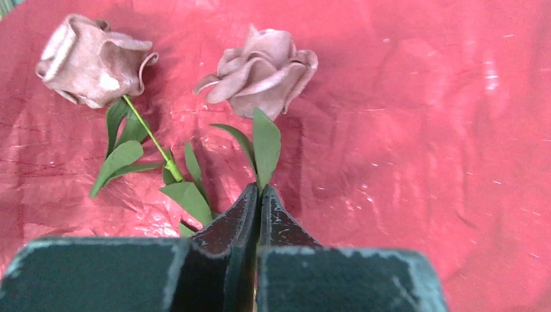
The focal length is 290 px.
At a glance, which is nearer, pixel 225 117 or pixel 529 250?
pixel 225 117

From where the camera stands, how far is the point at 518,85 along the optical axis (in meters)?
0.182

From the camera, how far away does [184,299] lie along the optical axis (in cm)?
3.5

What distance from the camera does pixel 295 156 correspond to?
178mm

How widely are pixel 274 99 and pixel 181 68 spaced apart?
0.075 m

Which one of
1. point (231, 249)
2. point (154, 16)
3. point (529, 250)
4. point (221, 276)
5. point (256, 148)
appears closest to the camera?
point (221, 276)

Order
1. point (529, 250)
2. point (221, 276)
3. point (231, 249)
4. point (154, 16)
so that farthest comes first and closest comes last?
point (529, 250)
point (154, 16)
point (231, 249)
point (221, 276)

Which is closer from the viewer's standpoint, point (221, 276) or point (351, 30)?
point (221, 276)

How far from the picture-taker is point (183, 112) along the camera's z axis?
169 millimetres

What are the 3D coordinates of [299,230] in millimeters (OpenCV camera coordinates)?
(7, 22, 86)

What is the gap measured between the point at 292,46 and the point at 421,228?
0.478 feet

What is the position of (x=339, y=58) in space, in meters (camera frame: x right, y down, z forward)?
(0.040, -0.060, 0.176)

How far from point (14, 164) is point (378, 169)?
210mm

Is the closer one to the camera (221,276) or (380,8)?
(221,276)

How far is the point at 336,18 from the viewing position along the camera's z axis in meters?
0.174

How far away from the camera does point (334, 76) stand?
176 mm

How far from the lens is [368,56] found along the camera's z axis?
17.7 centimetres

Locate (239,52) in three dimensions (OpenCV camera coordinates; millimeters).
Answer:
(-15, -44, 121)

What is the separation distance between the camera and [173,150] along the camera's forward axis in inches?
6.67

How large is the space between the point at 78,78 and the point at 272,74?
0.288ft

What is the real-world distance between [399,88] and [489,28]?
66mm

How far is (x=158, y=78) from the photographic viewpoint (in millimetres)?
166

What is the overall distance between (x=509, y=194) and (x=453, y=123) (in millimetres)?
64
